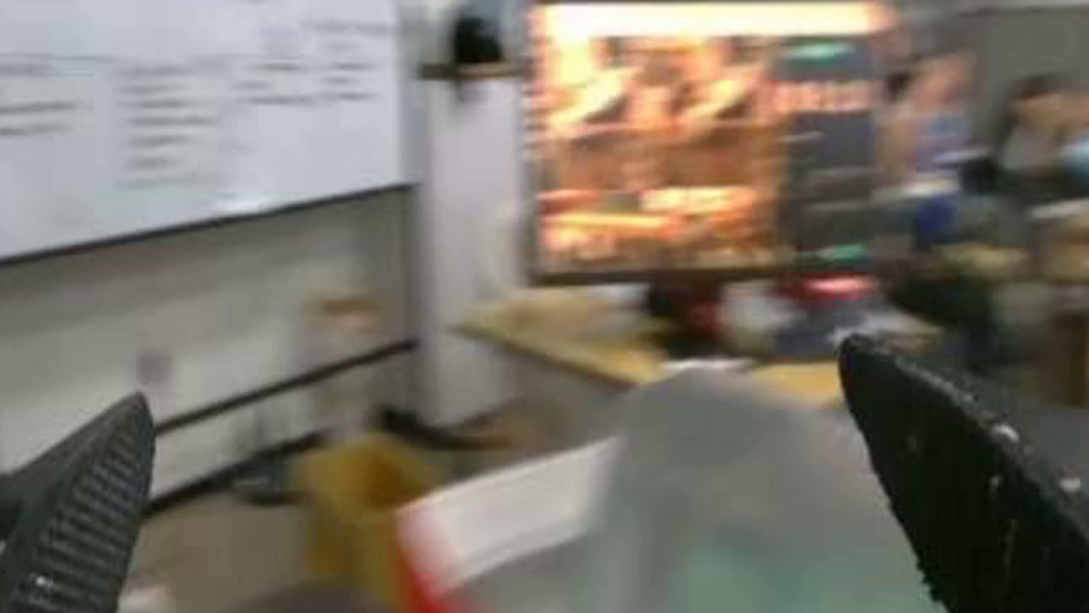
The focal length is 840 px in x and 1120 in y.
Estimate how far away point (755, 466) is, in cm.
39.0
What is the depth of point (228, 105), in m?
2.44
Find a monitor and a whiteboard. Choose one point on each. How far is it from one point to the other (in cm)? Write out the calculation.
Monitor: pixel (699, 127), depth ~ 133.3 cm
Whiteboard: pixel (163, 11), depth ~ 226.6 cm
Difference across the image ~ 121.9 cm
Depth difference = 226.6 - 133.3 = 93.3 cm
Total distance = sqrt(difference across the image**2 + depth difference**2) = sqrt(121.9**2 + 93.3**2) = 153.5 cm
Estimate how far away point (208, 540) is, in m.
2.60
